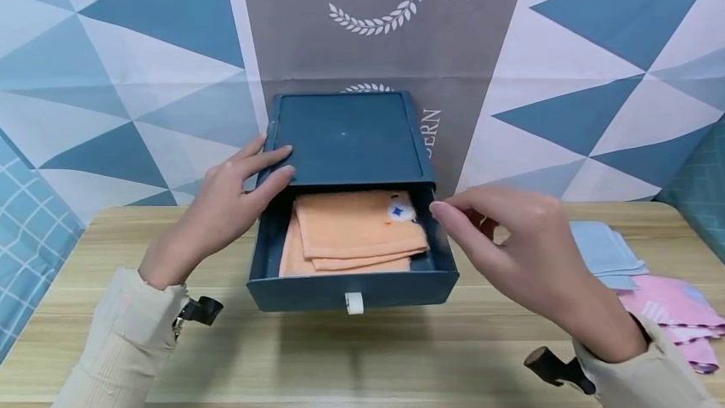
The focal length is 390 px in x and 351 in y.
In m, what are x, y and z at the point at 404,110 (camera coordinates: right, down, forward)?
(0.053, -0.131, 0.513)

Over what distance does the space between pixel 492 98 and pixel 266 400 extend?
1.703 ft

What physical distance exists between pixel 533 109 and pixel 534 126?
0.107ft

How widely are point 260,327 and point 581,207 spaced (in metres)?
0.55

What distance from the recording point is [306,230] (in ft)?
1.38

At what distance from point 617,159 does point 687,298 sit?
9.58 inches

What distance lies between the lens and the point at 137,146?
1.898ft

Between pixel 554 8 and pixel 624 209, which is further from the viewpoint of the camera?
pixel 624 209

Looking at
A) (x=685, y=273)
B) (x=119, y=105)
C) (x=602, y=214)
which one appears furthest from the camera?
(x=602, y=214)

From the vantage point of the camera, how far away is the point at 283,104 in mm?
520

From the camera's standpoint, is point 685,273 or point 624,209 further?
point 624,209

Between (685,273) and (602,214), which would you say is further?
(602,214)

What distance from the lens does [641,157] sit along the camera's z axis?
2.112ft

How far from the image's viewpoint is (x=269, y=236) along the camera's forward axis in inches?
17.00

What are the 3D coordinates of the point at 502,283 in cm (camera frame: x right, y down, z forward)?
(9.9, 6.3, 28.2)

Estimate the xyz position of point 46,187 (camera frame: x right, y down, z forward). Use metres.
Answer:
(-0.498, -0.030, 0.598)

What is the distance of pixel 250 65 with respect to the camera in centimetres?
49.9

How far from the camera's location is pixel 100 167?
60.1 centimetres

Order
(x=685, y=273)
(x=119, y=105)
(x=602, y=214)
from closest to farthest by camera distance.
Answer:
(x=119, y=105) → (x=685, y=273) → (x=602, y=214)

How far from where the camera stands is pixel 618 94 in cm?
55.0

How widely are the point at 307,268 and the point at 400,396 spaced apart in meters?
0.21

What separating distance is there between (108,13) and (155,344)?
40.0 centimetres

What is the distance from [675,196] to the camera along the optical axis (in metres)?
0.70
